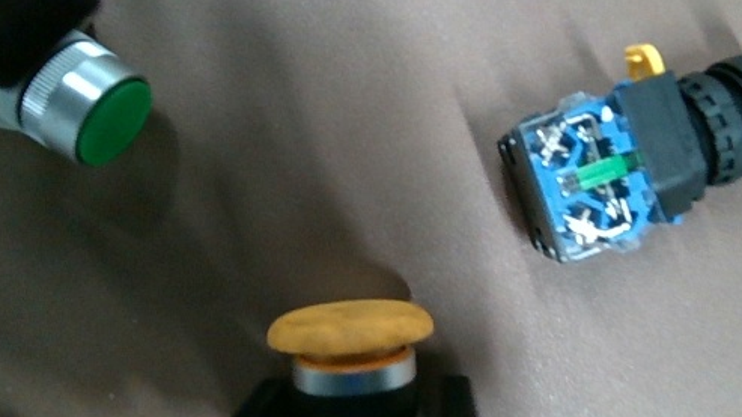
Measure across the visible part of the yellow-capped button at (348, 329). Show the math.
Physical size: about 3.7 cm
Opposite edges: (266, 336), (433, 322)
Size in pixels = sqrt((433 - 266)^2 + (336 - 322)^2) = 168 px
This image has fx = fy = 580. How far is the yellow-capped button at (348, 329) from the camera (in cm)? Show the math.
Depth = focal length * physical size / size in pixels = 580 * 3.7 / 168 = 12.8 cm
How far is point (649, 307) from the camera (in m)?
0.159
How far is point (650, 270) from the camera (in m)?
0.159
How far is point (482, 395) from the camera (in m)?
0.157
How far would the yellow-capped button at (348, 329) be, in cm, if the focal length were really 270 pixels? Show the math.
Depth = focal length * physical size / size in pixels = 270 * 3.7 / 168 = 5.9 cm
